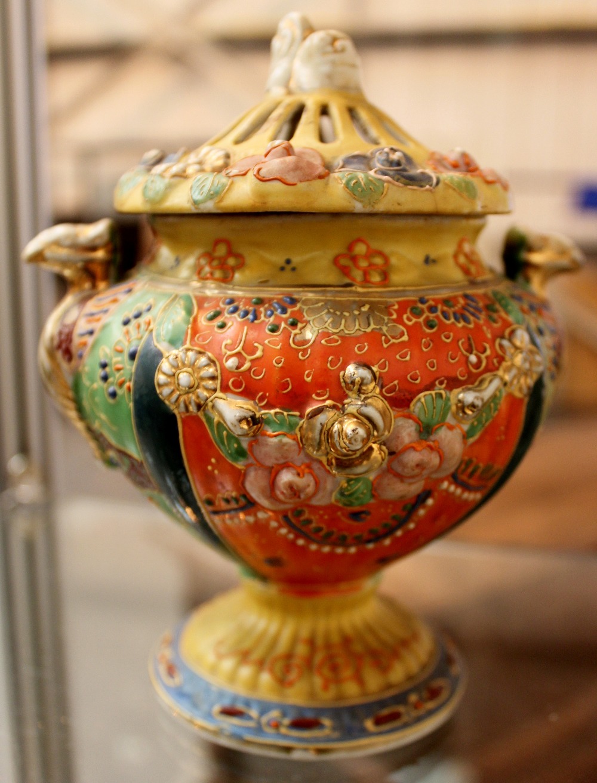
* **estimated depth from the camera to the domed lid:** 12 inches.
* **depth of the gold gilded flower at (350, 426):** 11 inches.
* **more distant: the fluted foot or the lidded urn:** The fluted foot.
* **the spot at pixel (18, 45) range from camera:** 17 inches.
